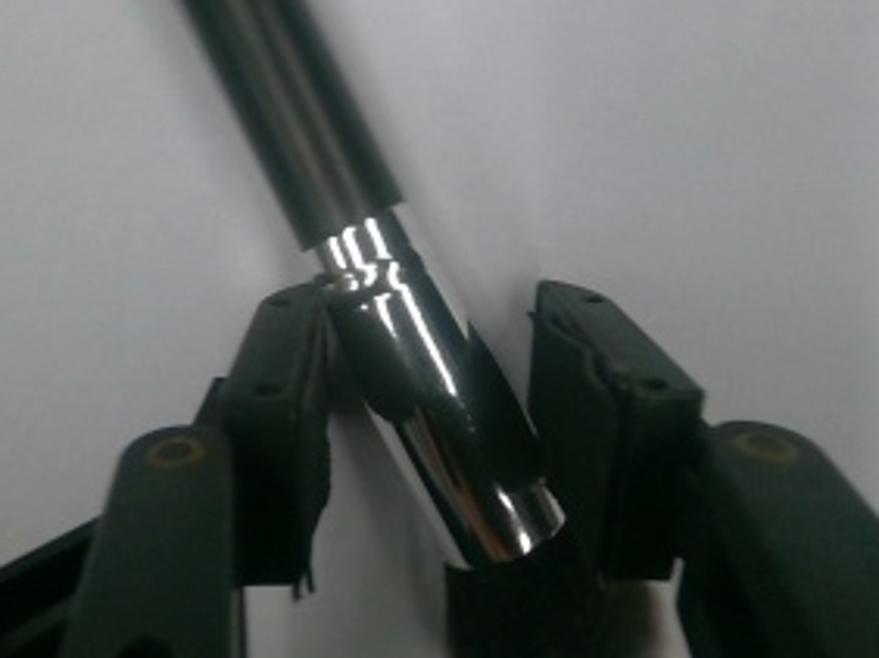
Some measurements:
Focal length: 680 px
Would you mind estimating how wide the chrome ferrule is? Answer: Just about 1.8 cm.
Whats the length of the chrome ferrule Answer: 4.8 cm or so.
